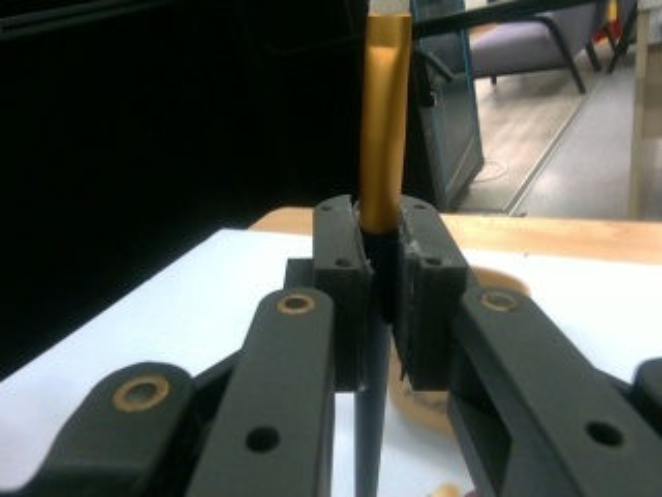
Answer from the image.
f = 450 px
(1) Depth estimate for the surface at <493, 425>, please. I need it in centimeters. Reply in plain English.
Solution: The surface at <493, 425> sits 7.2 cm from the camera.
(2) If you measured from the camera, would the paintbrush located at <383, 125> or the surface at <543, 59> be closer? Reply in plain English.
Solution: Out of the paintbrush located at <383, 125> and the surface at <543, 59>, closest to the camera is the paintbrush located at <383, 125>.
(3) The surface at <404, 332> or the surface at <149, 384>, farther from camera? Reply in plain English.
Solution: When the surface at <404, 332> and the surface at <149, 384> are compared by camera distance, the farther is the surface at <404, 332>.
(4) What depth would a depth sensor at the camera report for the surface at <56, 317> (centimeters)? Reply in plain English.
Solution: By my estimate, the surface at <56, 317> is 107.8 cm from the camera.
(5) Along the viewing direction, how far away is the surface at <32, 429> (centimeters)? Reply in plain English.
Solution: Looking through the camera, the surface at <32, 429> is about 36.1 cm away.
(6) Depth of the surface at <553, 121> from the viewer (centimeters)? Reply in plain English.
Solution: The surface at <553, 121> appears at a camera distance of 253.5 cm.
